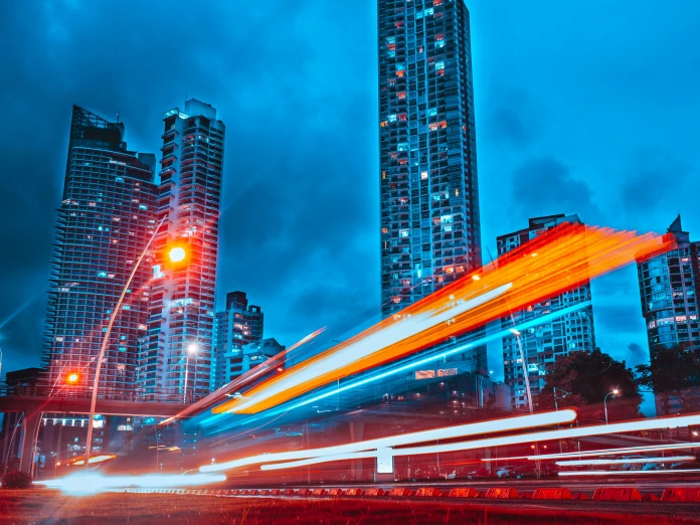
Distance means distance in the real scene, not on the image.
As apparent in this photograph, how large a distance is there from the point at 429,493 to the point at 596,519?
522 inches

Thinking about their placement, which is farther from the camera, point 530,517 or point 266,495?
point 266,495

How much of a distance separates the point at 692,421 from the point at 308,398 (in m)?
53.2

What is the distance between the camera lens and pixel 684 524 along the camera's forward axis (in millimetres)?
11498

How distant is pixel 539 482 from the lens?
33307mm

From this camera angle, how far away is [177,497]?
79.4ft

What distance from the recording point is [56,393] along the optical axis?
245 ft

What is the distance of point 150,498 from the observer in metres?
23.4

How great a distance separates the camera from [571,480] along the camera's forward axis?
33491 millimetres

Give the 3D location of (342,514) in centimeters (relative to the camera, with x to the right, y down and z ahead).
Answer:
(-17, 583, 1536)

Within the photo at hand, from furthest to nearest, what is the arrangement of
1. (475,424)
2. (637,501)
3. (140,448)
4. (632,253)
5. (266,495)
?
(140,448), (632,253), (475,424), (266,495), (637,501)

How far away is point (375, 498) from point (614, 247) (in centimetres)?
3476

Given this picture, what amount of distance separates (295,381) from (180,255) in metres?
28.2

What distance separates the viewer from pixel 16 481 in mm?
42437

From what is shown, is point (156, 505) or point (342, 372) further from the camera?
point (342, 372)

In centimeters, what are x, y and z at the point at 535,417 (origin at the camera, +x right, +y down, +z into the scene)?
(950, 797, 3384)

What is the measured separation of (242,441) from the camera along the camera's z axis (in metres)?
69.0

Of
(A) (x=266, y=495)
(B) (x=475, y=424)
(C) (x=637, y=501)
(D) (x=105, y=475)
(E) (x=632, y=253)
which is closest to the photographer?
(C) (x=637, y=501)

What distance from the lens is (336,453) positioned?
149 ft

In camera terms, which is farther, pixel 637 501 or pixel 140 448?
pixel 140 448

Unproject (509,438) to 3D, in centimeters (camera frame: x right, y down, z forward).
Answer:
(826, 911, 3427)

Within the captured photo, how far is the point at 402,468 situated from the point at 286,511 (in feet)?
176

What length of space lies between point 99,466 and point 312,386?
2337 centimetres
